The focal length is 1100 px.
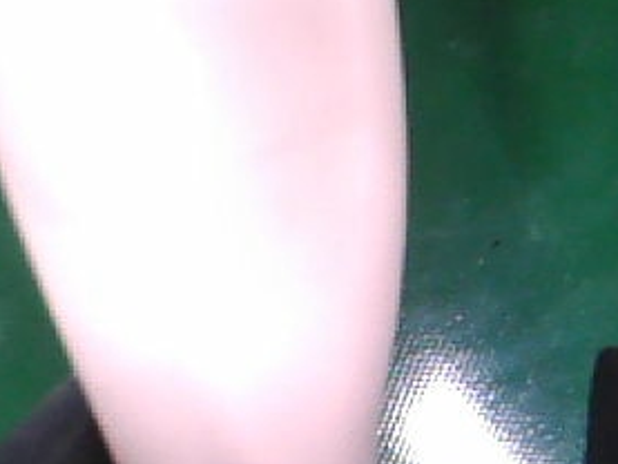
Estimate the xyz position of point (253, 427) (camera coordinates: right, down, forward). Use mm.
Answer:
(-5, 18, 104)

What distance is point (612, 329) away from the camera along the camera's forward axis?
0.568 ft

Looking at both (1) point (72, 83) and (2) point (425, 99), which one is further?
(2) point (425, 99)

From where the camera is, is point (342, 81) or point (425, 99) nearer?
point (342, 81)

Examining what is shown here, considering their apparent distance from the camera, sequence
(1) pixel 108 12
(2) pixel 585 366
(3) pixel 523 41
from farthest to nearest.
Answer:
(2) pixel 585 366, (3) pixel 523 41, (1) pixel 108 12

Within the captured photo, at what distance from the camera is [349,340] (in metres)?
0.105

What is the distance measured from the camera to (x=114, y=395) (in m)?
0.108

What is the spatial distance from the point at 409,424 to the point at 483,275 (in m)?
0.029

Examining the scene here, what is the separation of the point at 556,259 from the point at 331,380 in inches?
2.90

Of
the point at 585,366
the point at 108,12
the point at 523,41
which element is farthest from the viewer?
the point at 585,366

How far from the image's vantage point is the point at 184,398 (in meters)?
0.102

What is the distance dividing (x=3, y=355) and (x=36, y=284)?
0.52 inches

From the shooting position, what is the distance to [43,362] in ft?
0.569

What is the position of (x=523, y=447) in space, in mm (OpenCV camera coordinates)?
(35, 35, 182)

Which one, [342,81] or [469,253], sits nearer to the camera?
[342,81]

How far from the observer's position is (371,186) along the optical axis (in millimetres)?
102

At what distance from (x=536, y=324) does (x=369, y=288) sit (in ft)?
0.245

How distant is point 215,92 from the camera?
0.300 feet

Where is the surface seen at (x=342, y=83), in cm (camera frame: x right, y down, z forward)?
(0.3, -1.3, 9.7)

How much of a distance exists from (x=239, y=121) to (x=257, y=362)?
23mm

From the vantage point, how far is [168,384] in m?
0.102

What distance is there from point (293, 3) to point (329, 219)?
0.020 m

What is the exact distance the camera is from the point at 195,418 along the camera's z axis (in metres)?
0.103
